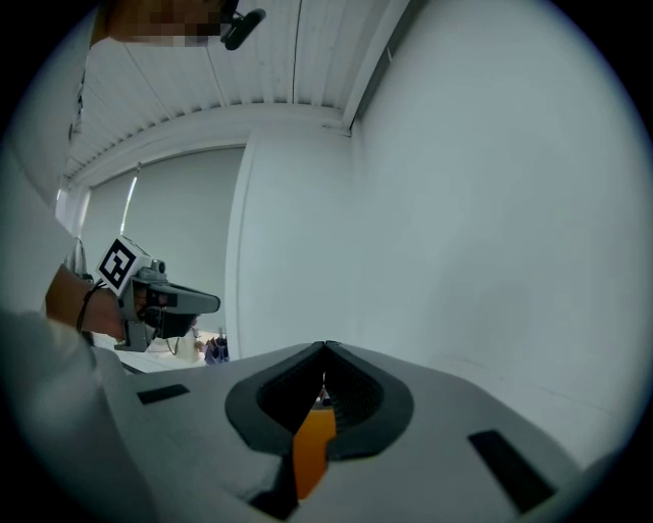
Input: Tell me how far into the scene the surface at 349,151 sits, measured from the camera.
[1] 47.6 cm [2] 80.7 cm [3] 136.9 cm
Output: 3
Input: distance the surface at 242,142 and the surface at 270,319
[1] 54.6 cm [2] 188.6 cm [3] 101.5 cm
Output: 2
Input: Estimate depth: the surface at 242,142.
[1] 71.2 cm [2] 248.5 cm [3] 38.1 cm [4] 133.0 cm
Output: 4
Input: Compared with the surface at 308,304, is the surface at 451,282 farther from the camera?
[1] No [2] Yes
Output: 1
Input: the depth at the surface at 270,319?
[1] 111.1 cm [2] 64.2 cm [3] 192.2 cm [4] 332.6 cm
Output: 1
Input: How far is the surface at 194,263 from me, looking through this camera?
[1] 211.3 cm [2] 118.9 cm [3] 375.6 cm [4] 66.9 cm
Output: 2
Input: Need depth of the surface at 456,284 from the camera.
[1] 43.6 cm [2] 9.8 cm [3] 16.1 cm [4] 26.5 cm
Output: 1
